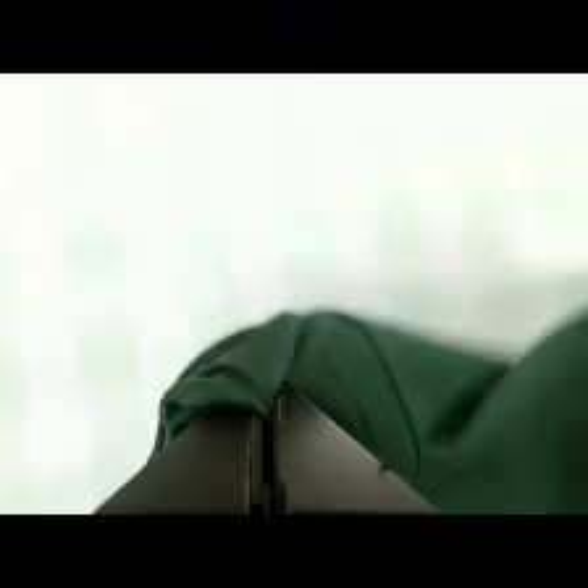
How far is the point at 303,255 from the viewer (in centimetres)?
45.6

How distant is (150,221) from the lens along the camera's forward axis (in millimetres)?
434

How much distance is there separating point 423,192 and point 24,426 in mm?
328

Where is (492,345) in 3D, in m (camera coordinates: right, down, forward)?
(0.165, 0.031, 0.478)

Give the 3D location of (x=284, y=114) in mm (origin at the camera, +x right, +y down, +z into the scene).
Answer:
(8, -140, 464)

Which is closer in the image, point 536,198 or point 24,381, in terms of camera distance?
point 24,381

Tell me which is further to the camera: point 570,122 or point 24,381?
point 570,122

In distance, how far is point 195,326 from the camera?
0.432 metres

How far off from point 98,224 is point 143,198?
1.39 inches

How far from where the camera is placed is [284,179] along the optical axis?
0.459 m

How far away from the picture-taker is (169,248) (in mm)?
435

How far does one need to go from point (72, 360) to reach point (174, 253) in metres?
0.099

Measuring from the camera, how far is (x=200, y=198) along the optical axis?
1.454ft

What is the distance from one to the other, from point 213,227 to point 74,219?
94mm

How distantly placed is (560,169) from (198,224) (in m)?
0.299

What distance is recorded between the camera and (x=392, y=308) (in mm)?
466

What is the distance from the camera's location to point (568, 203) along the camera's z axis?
507 millimetres

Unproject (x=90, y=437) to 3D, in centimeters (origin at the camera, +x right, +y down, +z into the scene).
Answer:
(-11.8, 8.6, 40.6)

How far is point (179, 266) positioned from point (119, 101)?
12.4cm

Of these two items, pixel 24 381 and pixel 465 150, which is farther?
pixel 465 150

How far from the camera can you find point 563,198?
50.8 cm
